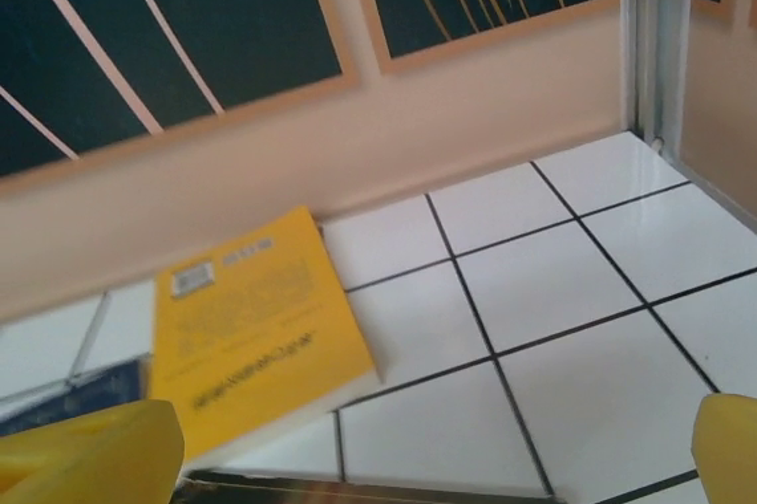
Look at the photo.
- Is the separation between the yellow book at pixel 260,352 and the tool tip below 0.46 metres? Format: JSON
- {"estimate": true}
